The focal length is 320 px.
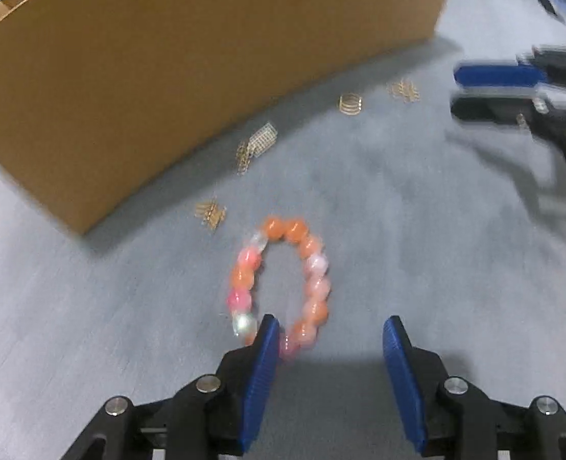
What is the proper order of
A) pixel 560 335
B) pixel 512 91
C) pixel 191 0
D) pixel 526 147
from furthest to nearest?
pixel 526 147 → pixel 512 91 → pixel 560 335 → pixel 191 0

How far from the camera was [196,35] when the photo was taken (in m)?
0.100

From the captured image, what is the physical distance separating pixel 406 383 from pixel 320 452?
52 mm

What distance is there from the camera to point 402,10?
15.6 cm

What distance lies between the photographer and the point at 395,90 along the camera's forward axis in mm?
180

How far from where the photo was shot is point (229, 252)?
13.4 cm

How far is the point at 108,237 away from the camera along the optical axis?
0.140m

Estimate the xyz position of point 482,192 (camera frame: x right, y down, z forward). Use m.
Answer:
(0.106, -0.022, 0.145)

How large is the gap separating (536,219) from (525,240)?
20mm

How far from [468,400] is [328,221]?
0.095 meters

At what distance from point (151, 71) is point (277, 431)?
0.142 metres

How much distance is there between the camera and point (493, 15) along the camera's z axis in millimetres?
267

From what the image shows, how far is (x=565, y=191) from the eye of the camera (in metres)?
0.147

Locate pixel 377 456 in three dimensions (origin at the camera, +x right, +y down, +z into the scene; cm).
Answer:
(3.4, 8.7, 9.5)

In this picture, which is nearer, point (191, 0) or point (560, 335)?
point (191, 0)

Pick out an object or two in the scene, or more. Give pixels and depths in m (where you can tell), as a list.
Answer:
- grey-carpeted bed [46,316]
- brown cardboard box [205,35]: 0.103 m

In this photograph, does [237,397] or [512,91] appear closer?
[237,397]

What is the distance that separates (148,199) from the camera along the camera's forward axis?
0.483ft
